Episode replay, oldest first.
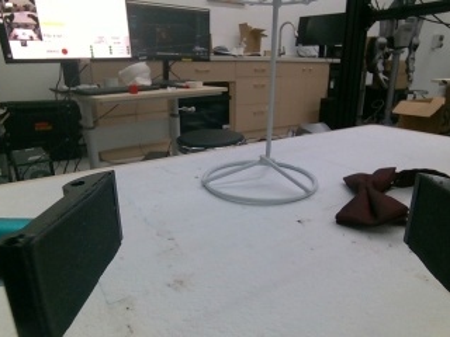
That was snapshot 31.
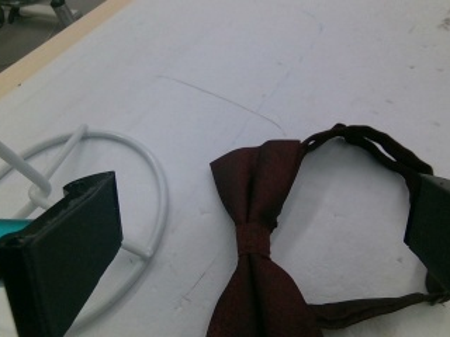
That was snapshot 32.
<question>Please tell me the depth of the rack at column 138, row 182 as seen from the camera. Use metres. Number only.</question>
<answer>0.20</answer>
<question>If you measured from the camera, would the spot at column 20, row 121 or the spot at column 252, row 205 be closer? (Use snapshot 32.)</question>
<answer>spot at column 252, row 205</answer>
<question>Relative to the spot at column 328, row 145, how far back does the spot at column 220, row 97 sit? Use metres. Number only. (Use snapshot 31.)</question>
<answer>2.39</answer>
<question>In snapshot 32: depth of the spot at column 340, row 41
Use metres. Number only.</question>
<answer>0.25</answer>
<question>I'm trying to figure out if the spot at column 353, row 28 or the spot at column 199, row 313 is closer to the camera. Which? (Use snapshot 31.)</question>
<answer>spot at column 199, row 313</answer>
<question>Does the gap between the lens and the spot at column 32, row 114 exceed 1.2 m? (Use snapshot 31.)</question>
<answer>Yes.</answer>
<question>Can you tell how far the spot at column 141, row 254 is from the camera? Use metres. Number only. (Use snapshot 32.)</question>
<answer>0.17</answer>
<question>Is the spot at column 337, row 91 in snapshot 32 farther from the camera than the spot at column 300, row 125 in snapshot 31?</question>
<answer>No.</answer>
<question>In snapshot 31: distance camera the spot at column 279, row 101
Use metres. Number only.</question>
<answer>3.26</answer>
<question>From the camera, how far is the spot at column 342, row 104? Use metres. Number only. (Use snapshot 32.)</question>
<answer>0.22</answer>
